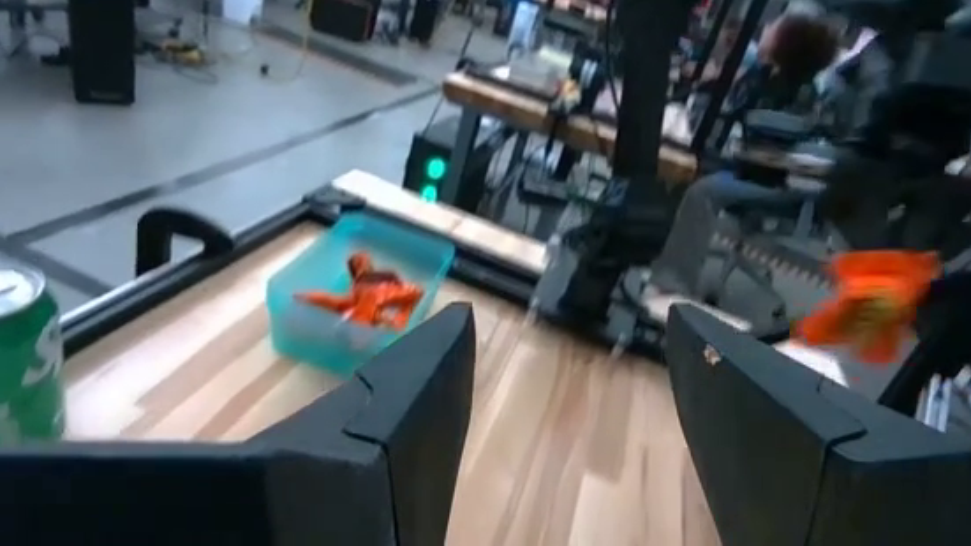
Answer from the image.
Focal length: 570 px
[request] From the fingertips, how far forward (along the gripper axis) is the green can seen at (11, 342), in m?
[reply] 0.175 m
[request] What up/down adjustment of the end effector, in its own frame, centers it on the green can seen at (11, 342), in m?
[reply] down by 0.107 m
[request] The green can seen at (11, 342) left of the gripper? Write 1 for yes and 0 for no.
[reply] 1
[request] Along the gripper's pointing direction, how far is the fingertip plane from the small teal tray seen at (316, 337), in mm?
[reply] 335 mm
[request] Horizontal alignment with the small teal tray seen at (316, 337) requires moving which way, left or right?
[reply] left
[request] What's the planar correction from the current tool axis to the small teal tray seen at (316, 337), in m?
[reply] left by 0.192 m, then down by 0.196 m
